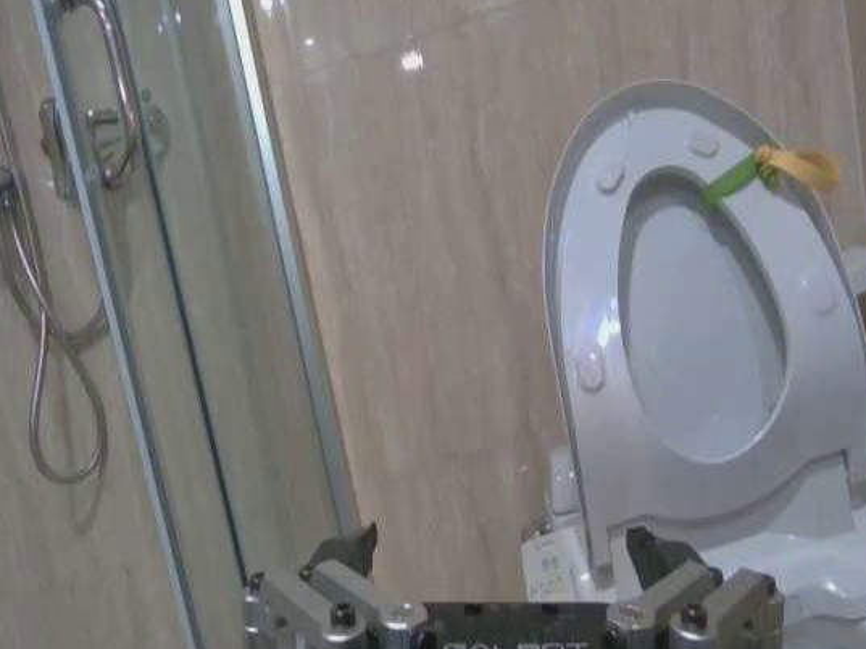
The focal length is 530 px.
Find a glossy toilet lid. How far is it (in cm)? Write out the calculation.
Location: (715, 375)
Edges: (551, 342), (848, 289)
Span in the image = √((848 - 551)² + (342 - 289)²) = 302 px
True span ≈ 37.0 cm
Distance from the camera = focal length × true span / span in the image = 530 × 37.0 / 302 = 64.9 cm
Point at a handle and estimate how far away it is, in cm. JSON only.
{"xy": [116, 173], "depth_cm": 58.5}
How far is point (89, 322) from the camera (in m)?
1.02
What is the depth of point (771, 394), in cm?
69.4
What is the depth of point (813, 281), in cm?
65.0
